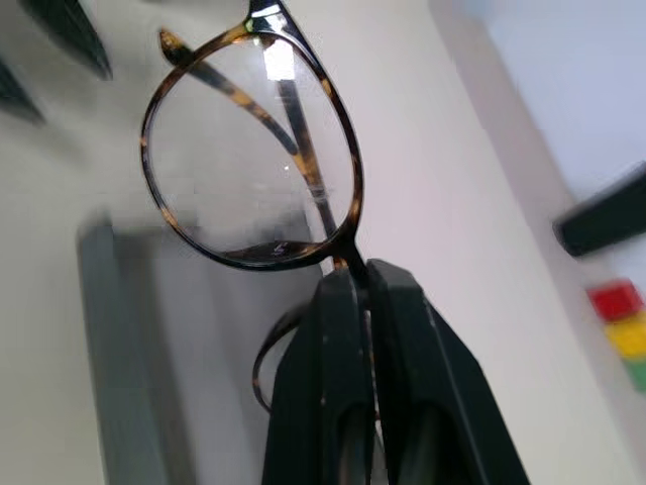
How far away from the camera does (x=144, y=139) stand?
0.120 meters

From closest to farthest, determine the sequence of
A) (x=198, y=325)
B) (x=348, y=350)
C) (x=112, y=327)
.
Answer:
1. (x=348, y=350)
2. (x=112, y=327)
3. (x=198, y=325)

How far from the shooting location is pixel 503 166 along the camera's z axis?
0.495 m

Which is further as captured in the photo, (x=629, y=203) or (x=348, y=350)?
(x=629, y=203)

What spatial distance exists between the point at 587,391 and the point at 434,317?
39.6 centimetres

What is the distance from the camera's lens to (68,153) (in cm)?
19.9

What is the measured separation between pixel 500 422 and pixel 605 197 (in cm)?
51.4

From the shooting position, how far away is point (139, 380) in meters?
0.149

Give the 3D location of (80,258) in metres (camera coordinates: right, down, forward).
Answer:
(-0.110, 0.007, 0.183)

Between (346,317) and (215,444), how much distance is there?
14.4 centimetres

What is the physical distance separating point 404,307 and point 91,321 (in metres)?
0.149

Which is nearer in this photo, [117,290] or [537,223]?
[117,290]

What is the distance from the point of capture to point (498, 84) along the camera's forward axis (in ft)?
2.040

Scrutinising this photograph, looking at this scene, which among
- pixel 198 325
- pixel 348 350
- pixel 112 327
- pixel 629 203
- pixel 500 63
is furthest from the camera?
pixel 500 63

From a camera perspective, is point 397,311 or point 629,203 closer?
point 397,311

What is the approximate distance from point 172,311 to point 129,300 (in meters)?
0.037

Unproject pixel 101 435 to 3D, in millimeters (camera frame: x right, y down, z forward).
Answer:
(-86, 77, 156)

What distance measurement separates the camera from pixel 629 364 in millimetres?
436

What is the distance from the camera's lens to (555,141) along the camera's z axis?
0.619m

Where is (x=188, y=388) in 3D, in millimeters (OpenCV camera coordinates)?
(-60, 68, 184)

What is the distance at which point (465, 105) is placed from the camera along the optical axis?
1.688ft

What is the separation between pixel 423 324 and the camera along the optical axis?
6.9 cm

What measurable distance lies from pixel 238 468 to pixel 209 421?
2.5 centimetres
